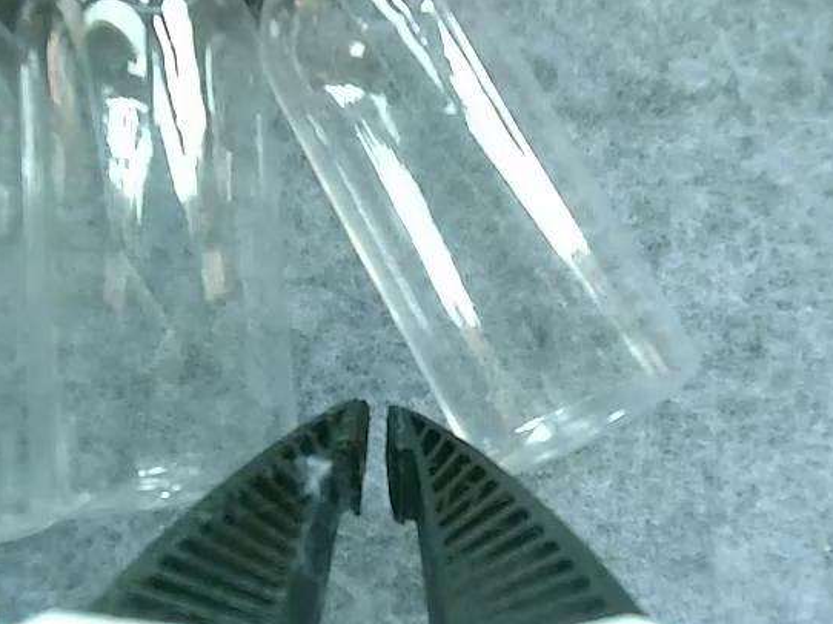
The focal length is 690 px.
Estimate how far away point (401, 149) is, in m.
0.144
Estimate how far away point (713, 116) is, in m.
0.147
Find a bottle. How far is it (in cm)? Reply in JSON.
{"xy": [538, 326], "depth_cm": 14.0}
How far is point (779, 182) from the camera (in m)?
0.145
